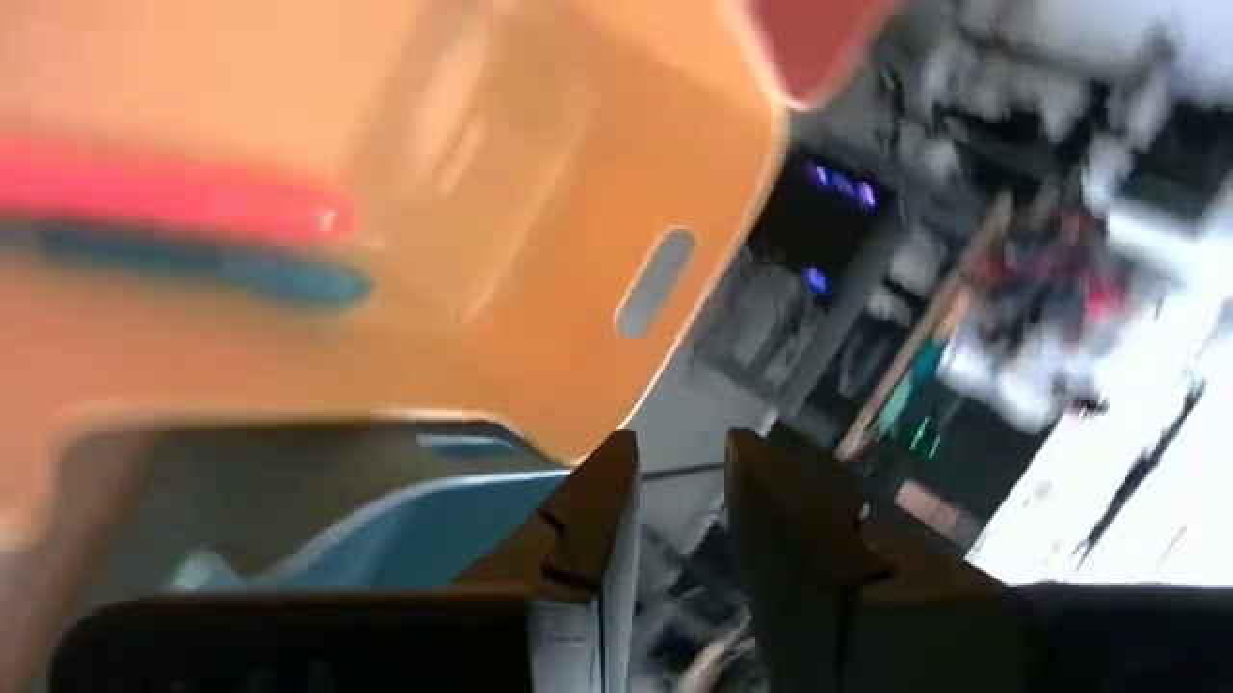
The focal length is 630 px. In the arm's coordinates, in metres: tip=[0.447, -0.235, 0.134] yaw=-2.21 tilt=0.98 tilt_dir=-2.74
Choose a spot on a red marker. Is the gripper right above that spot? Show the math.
Red marker: at (174, 193)
Spot straight below the gripper: (280, 201)
Error right in the image ≈ -0.021 m
Error up in the image ≈ 0.013 m
Image right, in the arm's axes = (cos(yaw), sin(yaw)) = (cos(-2.21), sin(-2.21)) = (-0.597, -0.803)
Image up, in the arm's axes = (-sin(yaw), cos(yaw)) = (0.803, -0.597)
Move = error right · image right + error up · image up = -0.021 · (-0.597, -0.803) + 0.013 · (0.803, -0.597) = (0.023, 0.009) m
Target = tip + move = (0.447, -0.235) + (0.023, 0.009) = (0.470, -0.226) m
Distance to move = √(0.023² + 0.009²) = 0.025 m
Lined up (within 0.02 m)? 0.025 ≥ 0.02, so no
